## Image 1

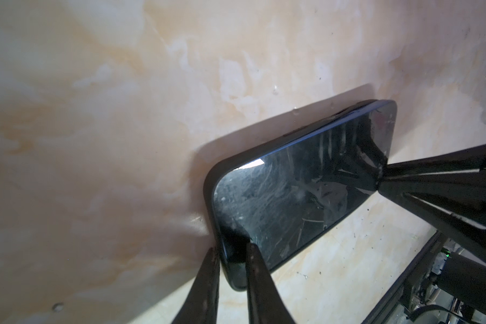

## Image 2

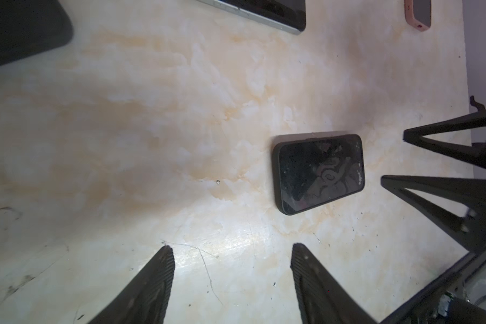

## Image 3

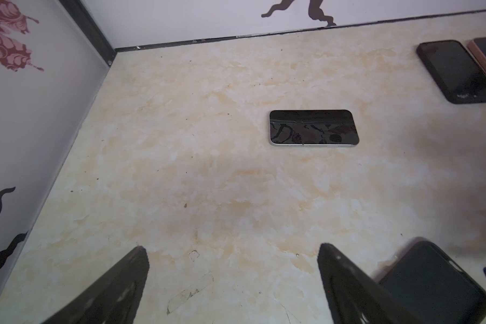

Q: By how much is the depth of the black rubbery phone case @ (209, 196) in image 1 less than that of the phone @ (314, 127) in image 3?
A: 0.241 m
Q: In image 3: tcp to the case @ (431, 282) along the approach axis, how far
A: 0.063 m
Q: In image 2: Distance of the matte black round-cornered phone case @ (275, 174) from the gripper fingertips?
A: 0.118 m
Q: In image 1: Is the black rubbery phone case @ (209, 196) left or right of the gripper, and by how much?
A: left: 0.009 m
